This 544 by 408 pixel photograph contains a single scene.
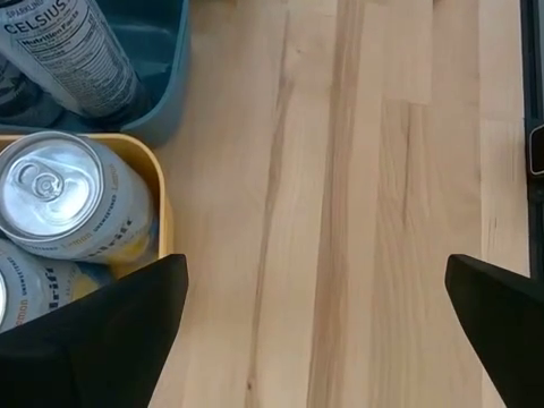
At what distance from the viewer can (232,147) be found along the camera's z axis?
0.315 metres

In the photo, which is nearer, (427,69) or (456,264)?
(456,264)

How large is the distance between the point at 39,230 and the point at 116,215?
3.4 cm

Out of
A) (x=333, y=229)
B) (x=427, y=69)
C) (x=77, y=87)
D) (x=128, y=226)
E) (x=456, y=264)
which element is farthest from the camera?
(x=427, y=69)

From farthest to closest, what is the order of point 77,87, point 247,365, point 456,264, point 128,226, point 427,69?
1. point 427,69
2. point 247,365
3. point 77,87
4. point 128,226
5. point 456,264

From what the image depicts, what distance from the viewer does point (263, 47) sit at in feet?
1.101

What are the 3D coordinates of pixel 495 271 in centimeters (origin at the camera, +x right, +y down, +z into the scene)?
(5.7, 1.7, 8.9)

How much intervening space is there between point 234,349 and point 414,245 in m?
0.169

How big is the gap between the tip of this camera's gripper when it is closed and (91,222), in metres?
0.126

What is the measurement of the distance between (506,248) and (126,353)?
1.068ft

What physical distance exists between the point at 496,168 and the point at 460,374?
0.180m

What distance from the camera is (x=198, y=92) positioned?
32.5 centimetres

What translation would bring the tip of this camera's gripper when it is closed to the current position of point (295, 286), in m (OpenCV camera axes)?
(0.003, 0.046, 0.185)

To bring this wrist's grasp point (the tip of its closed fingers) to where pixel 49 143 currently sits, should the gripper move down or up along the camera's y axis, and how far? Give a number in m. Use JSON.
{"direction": "up", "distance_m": 0.050}

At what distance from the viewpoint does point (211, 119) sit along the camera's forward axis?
1.050 ft

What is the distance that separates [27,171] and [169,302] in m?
0.133

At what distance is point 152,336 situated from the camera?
0.282ft

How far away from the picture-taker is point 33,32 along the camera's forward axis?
7.02 inches

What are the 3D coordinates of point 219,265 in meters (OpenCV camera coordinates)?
(-0.042, 0.049, 0.295)

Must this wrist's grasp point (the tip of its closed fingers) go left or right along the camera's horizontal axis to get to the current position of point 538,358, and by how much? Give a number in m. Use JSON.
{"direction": "right", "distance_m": 0.041}

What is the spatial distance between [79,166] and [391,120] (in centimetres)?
25.2

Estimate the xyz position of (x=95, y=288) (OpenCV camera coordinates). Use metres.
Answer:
(-0.117, 0.056, 0.249)

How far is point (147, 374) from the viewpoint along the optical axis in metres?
0.084

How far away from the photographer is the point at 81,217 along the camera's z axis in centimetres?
17.8

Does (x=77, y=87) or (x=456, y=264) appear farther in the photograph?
(x=77, y=87)

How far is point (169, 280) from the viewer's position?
0.094 m

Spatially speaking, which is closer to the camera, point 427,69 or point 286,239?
point 286,239
